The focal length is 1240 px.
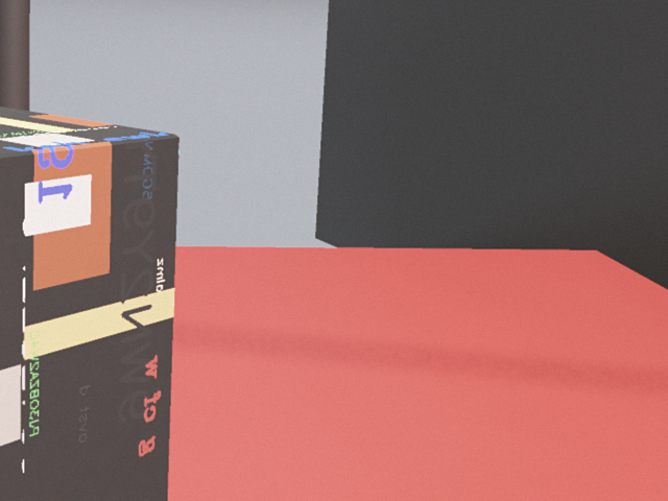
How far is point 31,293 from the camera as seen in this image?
27.8 cm

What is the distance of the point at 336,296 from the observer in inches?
38.14

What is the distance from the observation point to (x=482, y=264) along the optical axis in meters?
1.109

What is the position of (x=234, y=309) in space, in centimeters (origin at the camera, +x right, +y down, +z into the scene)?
(-7.4, 4.4, 91.6)

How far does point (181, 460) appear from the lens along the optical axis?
24.87 inches

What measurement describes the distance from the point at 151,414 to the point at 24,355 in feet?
0.166

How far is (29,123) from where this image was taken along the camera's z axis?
1.029 feet

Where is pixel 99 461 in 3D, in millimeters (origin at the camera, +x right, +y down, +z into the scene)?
(-58, 53, 306)

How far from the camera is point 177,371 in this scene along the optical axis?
770mm

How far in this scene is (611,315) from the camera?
96.3cm

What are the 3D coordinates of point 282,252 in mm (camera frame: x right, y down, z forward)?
(-46, 1, 1111)

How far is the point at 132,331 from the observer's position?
12.13 inches

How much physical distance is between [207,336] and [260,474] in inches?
9.27

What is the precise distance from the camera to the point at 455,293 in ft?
3.284

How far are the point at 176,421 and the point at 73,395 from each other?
397 millimetres
